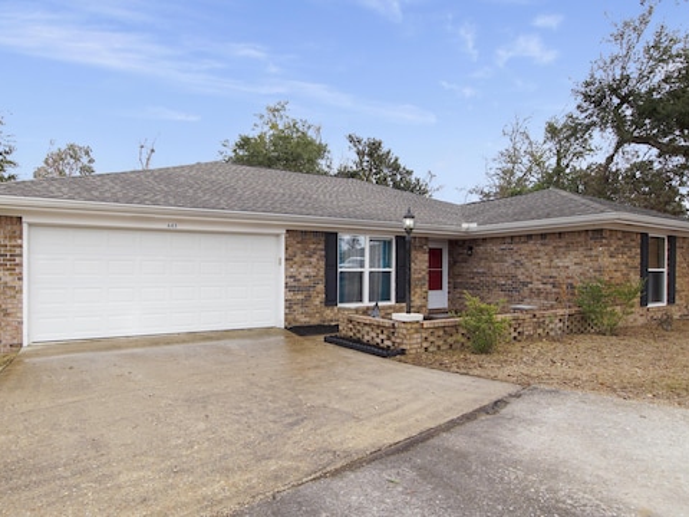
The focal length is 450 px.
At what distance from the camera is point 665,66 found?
16301 mm

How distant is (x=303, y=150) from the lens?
2717cm

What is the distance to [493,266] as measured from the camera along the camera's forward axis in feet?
37.9

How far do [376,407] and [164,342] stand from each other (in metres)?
4.32

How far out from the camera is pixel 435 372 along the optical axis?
5784mm

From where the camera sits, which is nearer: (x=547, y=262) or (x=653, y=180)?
(x=547, y=262)

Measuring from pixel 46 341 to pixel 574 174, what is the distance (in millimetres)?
23119

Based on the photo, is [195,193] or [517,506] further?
[195,193]

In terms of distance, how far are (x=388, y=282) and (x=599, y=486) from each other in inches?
292

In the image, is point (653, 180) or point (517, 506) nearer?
point (517, 506)

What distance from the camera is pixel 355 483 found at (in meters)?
2.83

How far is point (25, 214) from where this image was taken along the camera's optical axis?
6418mm

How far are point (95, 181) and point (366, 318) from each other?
5469mm

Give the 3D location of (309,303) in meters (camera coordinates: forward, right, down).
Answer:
(9.17, -0.74, 0.93)

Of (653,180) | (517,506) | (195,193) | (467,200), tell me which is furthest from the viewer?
(467,200)

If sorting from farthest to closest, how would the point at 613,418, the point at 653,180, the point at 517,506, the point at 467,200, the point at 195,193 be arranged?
the point at 467,200, the point at 653,180, the point at 195,193, the point at 613,418, the point at 517,506

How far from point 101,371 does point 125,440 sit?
2436 millimetres

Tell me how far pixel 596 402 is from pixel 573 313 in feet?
15.6

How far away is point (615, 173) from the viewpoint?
19.8 metres

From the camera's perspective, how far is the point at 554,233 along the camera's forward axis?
1025 centimetres

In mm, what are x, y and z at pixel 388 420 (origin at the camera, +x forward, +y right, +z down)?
(3993, 380, 1432)

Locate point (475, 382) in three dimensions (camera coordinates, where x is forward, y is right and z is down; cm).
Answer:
(530, 151, 144)

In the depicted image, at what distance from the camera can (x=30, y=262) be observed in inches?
257
